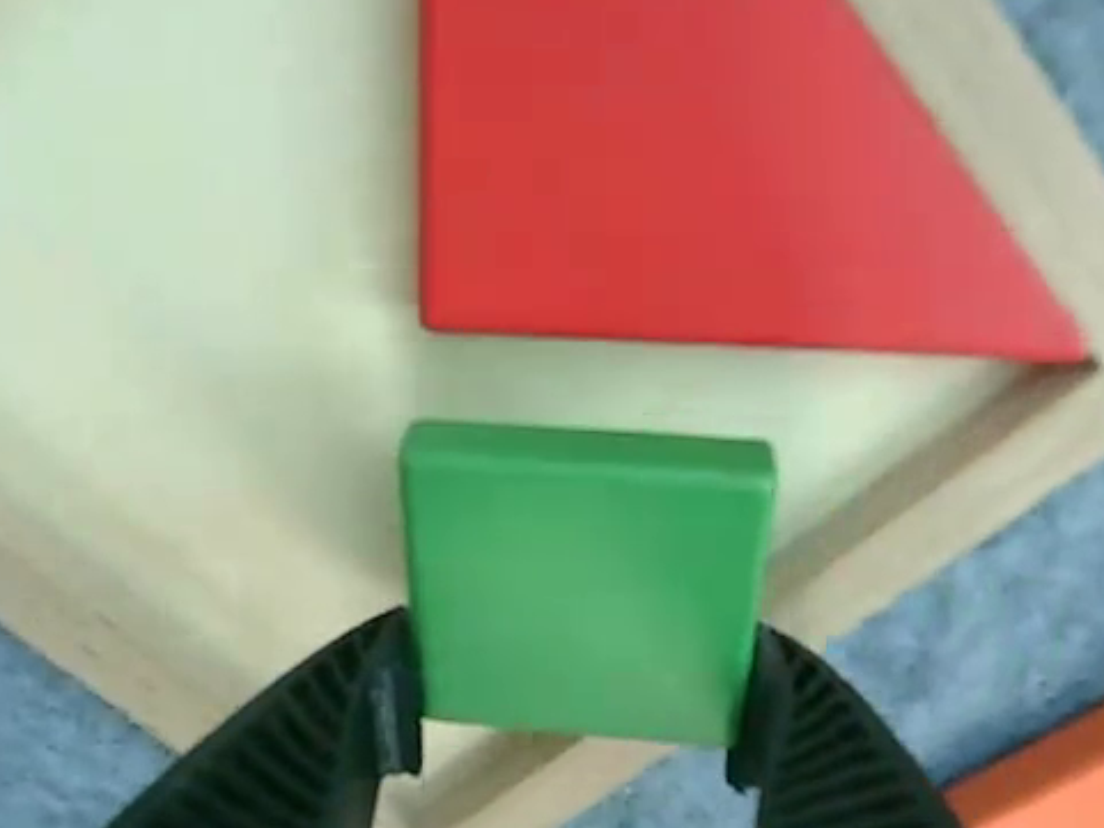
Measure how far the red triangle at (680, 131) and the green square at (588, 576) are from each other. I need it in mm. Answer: 44 millimeters
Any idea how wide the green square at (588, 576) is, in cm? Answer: 3.5 centimeters
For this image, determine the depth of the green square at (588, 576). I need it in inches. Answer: 4.1 inches
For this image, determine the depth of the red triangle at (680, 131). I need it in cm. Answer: 9.7 centimeters
